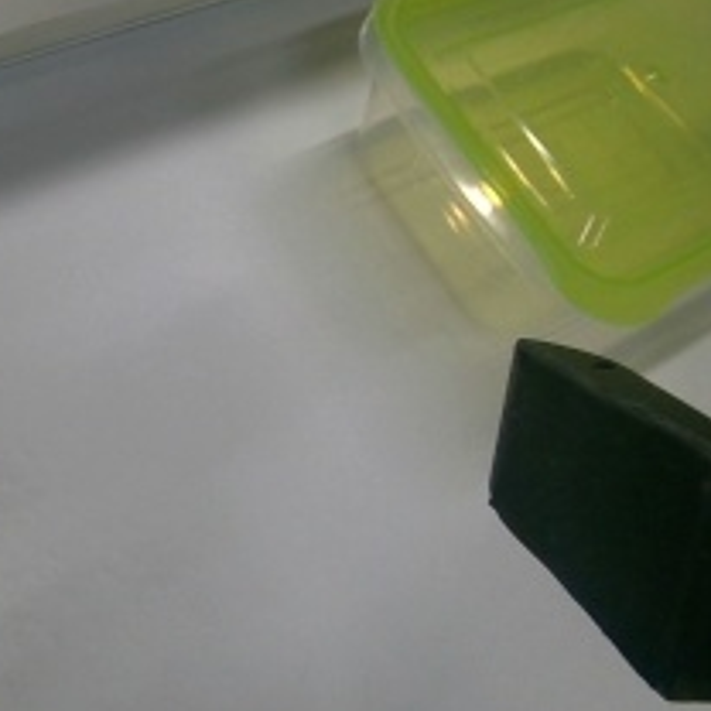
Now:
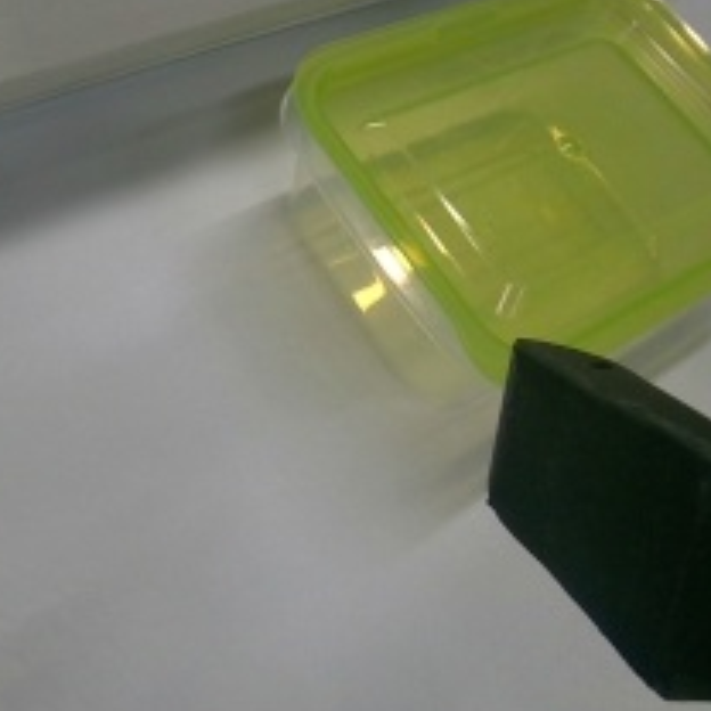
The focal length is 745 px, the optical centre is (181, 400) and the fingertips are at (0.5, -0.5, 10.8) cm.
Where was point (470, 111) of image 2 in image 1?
[554, 42]
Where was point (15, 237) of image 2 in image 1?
[71, 177]
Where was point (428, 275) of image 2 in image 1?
[515, 204]
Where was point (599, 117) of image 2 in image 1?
[685, 52]
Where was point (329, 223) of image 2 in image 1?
[406, 157]
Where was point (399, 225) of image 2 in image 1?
[486, 155]
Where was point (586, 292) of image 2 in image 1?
[669, 225]
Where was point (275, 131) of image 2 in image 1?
[353, 62]
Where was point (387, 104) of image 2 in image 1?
[471, 33]
